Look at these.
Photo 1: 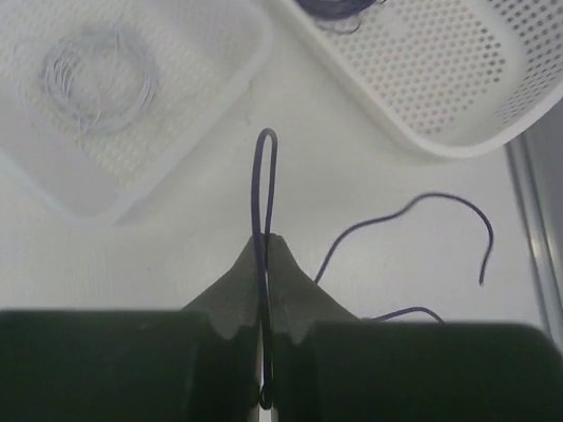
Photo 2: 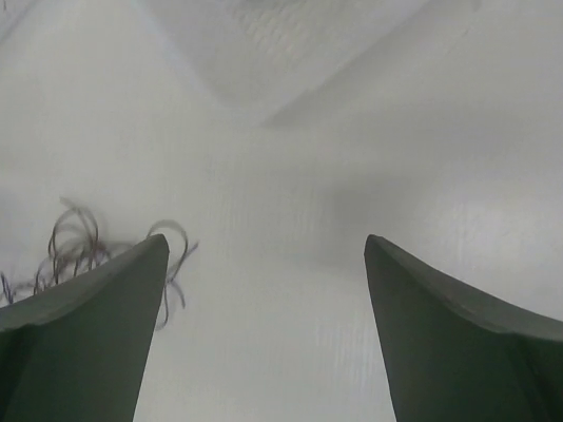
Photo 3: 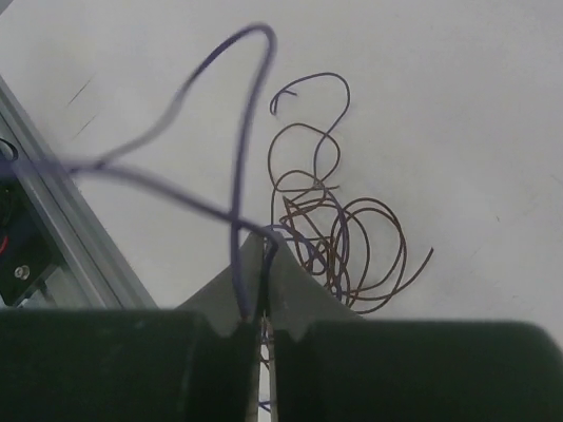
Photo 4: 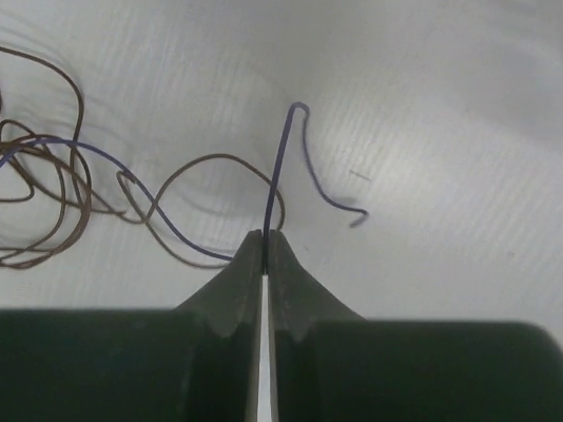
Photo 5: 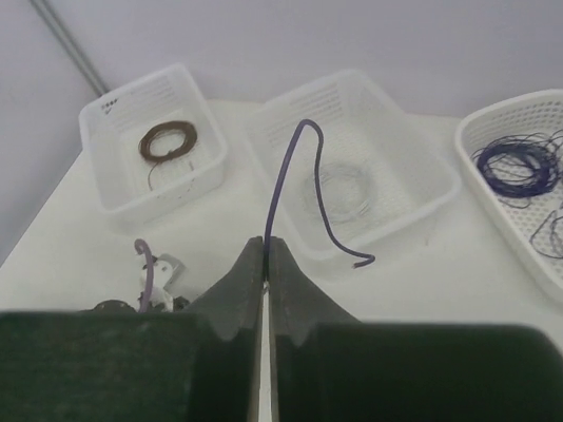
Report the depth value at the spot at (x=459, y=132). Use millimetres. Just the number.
679
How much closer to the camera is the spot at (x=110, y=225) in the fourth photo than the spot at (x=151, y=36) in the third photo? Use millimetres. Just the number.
201
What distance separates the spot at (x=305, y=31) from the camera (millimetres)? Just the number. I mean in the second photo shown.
333
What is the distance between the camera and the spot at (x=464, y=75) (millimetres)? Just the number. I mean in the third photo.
301
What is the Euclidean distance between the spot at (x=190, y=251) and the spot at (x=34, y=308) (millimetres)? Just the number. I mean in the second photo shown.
306
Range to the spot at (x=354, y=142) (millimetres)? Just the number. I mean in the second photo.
337
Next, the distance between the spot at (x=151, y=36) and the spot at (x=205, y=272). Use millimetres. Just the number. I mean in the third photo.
251
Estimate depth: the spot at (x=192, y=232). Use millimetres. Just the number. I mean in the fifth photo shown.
788
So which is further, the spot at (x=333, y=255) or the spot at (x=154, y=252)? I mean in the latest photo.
spot at (x=154, y=252)
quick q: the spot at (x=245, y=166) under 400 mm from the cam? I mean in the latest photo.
No
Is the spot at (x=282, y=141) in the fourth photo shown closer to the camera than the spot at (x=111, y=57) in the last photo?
Yes
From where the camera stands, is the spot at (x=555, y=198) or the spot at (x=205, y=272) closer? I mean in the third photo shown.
spot at (x=555, y=198)
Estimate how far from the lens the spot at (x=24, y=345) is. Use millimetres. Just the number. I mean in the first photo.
31
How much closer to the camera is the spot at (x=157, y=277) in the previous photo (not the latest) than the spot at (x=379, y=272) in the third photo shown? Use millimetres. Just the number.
75
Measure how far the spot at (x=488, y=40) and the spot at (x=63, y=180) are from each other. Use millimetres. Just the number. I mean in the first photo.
507
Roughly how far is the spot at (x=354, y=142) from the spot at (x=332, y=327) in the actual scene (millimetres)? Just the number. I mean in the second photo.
157
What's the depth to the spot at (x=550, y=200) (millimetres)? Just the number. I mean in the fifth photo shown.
678
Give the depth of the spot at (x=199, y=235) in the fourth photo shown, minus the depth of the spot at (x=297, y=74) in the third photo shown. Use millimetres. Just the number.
-136
